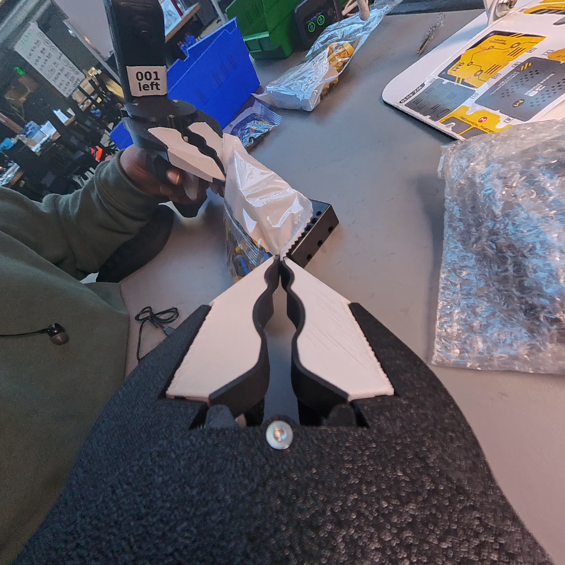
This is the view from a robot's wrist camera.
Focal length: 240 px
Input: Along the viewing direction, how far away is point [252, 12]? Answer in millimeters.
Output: 567 millimeters
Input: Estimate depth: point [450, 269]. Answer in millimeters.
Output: 145 millimeters
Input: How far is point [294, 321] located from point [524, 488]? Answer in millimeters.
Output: 118 millimeters
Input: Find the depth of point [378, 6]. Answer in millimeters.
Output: 316 millimeters
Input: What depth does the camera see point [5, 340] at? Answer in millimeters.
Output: 212 millimeters
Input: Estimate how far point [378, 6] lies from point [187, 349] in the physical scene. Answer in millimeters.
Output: 484 millimeters
